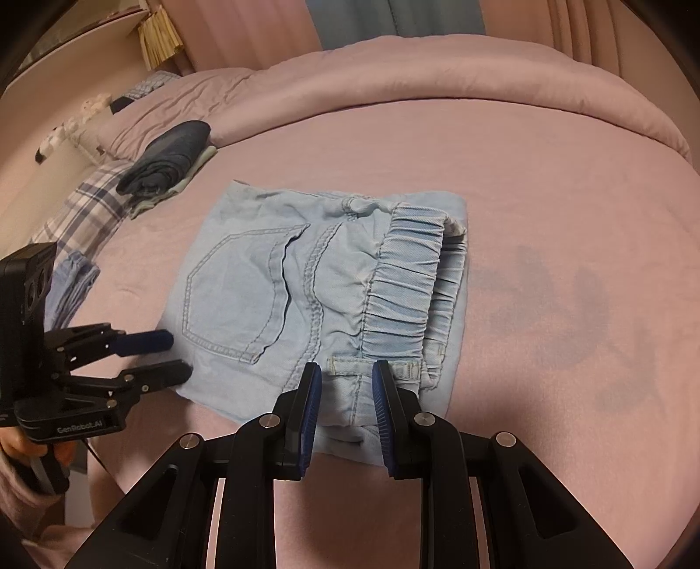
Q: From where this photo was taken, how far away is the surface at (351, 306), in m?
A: ~0.133 m
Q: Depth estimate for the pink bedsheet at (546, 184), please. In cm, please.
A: ~16.3 cm
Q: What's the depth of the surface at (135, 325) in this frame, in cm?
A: ~21.5 cm
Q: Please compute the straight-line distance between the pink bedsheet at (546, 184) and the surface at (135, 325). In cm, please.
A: ~40.3 cm
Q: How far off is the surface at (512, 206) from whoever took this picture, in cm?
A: ~16.2 cm
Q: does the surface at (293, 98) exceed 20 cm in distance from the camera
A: yes
